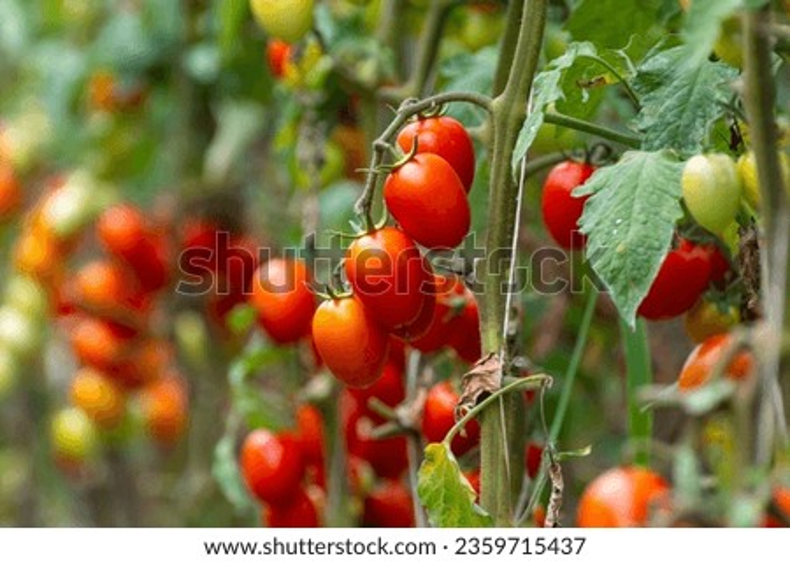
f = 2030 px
- How much does the green leaf seen at [631, 223] measure along its longest side?
- 9.1cm
- Longest side of the tomato cluster seen at [404, 267] — how long?
- 16.5cm
- Before I do anything, I need to know how wide the elongated plum tomato seen at [388, 276] is.
- 4.4cm
- The green unripe tomato seen at [711, 190] — real length?
- 4.3cm
